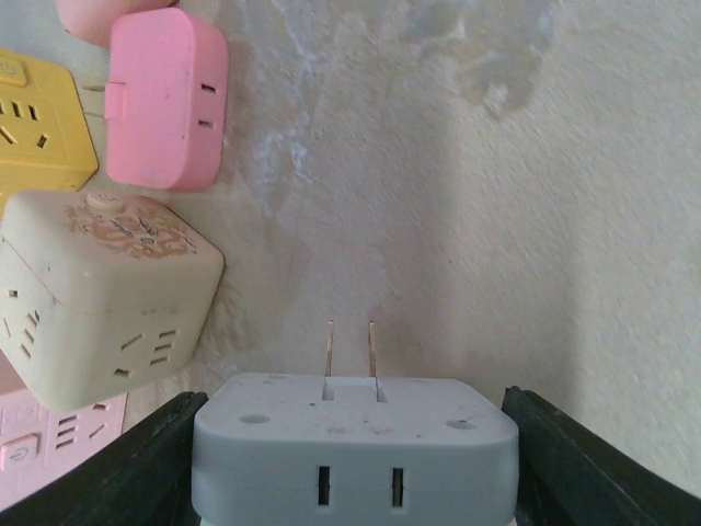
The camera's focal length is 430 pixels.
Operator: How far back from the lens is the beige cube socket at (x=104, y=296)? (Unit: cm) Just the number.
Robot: 12.7
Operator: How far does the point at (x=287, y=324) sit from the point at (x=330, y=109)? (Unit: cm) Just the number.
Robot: 7.6
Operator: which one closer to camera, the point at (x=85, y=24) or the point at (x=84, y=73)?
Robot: point at (x=85, y=24)
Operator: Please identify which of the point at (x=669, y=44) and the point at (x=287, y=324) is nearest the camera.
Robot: point at (x=669, y=44)
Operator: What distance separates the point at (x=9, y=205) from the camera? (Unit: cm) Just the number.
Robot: 13.9
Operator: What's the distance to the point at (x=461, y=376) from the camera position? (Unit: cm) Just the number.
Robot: 12.3
